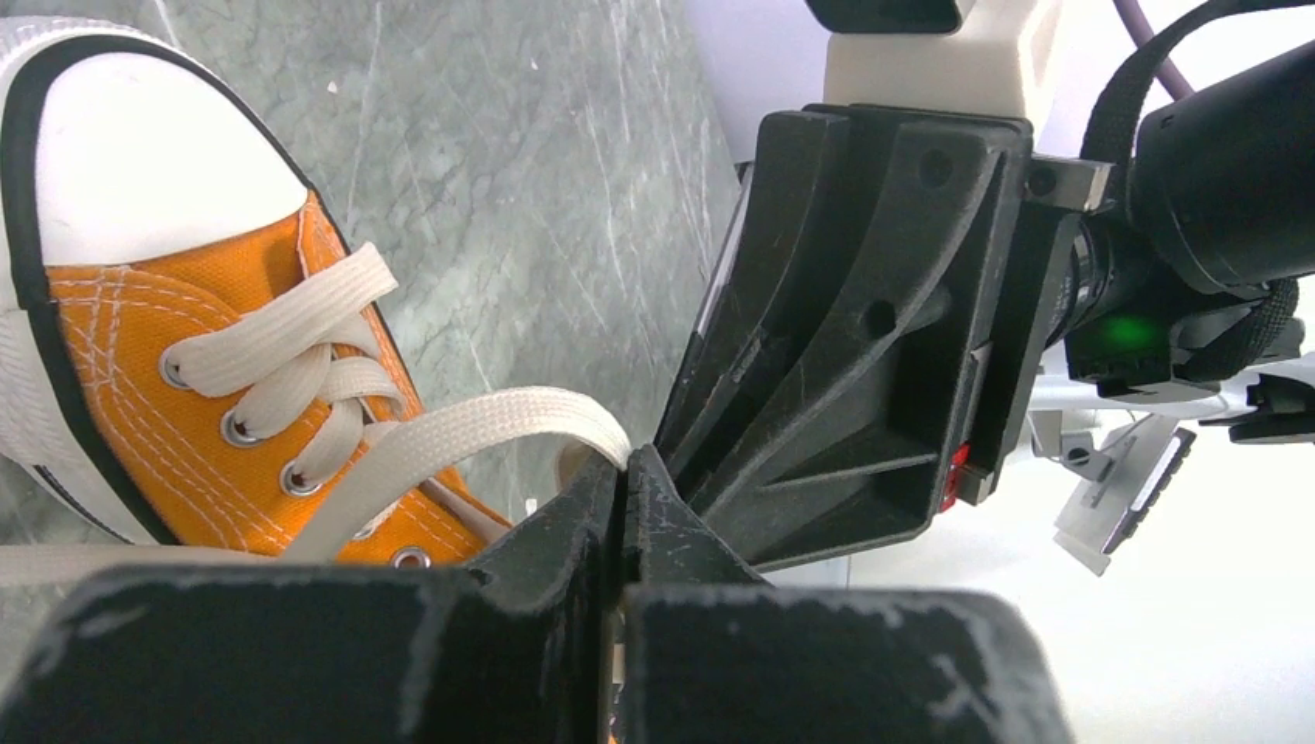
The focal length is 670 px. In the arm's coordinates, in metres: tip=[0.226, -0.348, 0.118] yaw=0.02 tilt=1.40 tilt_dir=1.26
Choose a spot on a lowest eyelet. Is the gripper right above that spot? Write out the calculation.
Lowest eyelet: at (298, 489)
Going straight down, the gripper lands at: (452, 469)
Error right in the image: about -0.030 m
Error up in the image: about -0.008 m
Image right, in the arm's axes = (cos(yaw), sin(yaw)) = (cos(0.02), sin(0.02)) = (1.000, 0.020)
Image up, in the arm's axes = (-sin(yaw), cos(yaw)) = (-0.020, 1.000)
Move = error right * image right + error up * image up = -0.030 * (1.000, 0.020) + (-0.008) * (-0.020, 1.000) = (-0.030, -0.009) m
Target = tip + move = (0.226, -0.348) + (-0.030, -0.009) = (0.196, -0.357) m
Length of the move = sqrt((-0.030)^2 + (-0.009)^2) = 0.031 m
Lined up (within 0.02 m)? 0.031 >= 0.02, so no
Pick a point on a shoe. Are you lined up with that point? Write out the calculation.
Shoe: at (207, 394)
Going straight down, the gripper lands at: (452, 469)
Error right in the image: about -0.056 m
Error up in the image: about 0.007 m
Image right, in the arm's axes = (cos(yaw), sin(yaw)) = (cos(0.02), sin(0.02)) = (1.000, 0.020)
Image up, in the arm's axes = (-sin(yaw), cos(yaw)) = (-0.020, 1.000)
Move = error right * image right + error up * image up = -0.056 * (1.000, 0.020) + 0.007 * (-0.020, 1.000) = (-0.056, 0.006) m
Target = tip + move = (0.226, -0.348) + (-0.056, 0.006) = (0.170, -0.342) m
Length of the move = sqrt((-0.056)^2 + 0.006^2) = 0.056 m
Lined up (within 0.02 m)? 0.056 >= 0.02, so no
